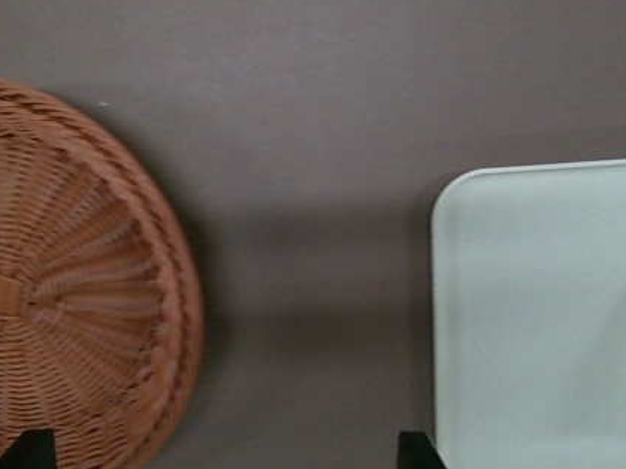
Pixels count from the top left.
Distance of the point at <205, 297> from the lens?
406 millimeters.
The point at <320, 147> is how far from the camera?
386 millimeters.
What's the distance to the point at <605, 377> from the camera position?
413 millimeters.
Estimate the camera's range to the point at <124, 398>.
401 millimeters.
Depth to the point at <535, 356>, please.
411 millimeters.
camera to the point at <442, 312> distance pls
405 millimeters.
